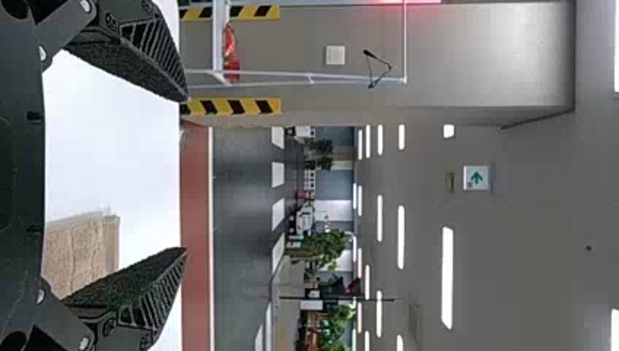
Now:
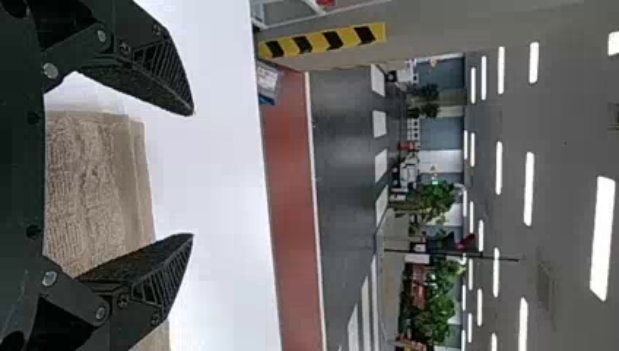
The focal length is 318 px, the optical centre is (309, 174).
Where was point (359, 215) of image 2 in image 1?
[257, 262]
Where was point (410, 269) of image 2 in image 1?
[305, 317]
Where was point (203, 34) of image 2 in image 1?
[151, 153]
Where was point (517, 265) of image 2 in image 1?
[394, 304]
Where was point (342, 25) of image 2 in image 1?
[245, 96]
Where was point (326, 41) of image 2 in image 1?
[230, 108]
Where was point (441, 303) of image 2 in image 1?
[333, 349]
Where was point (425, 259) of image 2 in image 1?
[319, 305]
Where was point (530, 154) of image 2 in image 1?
[401, 207]
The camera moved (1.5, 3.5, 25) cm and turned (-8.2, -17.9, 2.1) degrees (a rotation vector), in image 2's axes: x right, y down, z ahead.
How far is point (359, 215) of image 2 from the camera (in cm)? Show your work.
In image 1: (257, 262)
Lens distortion: small
Corrected for the turn = (257, 262) rotated by (8.2, 17.9, -2.1) degrees = (360, 214)
Shift in x = 360 − 359 = 1 px, too small to triangulate
Estimated depth ≈ 508.7 cm
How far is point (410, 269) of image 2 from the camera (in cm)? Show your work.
In image 1: (305, 317)
Lens distortion: small
Corrected for the turn = (305, 317) rotated by (8.2, 17.9, -2.1) degrees = (409, 269)
Shift in x = 409 − 410 = -1 px, too small to triangulate
Estimated depth ≈ 1210.5 cm
